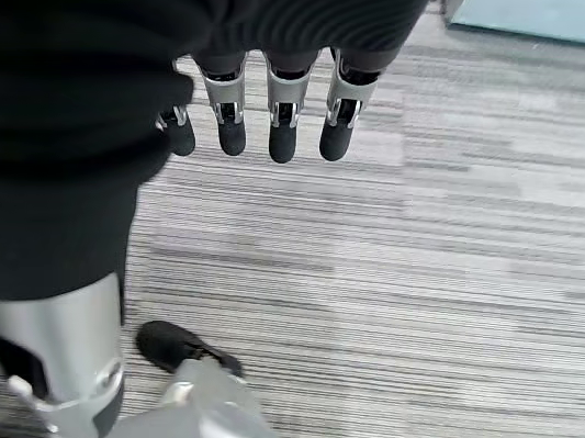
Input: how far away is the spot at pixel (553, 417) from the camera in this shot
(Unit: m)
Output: 0.554 meters.
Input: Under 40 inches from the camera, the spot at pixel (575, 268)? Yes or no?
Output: Yes.
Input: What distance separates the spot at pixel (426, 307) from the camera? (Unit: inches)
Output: 23.1 inches.
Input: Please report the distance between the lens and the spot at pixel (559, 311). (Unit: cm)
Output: 61.3 centimeters.
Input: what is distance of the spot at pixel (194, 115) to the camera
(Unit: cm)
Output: 67.6 centimeters.
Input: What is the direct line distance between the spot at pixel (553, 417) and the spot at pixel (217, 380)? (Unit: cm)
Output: 53.3 centimeters.
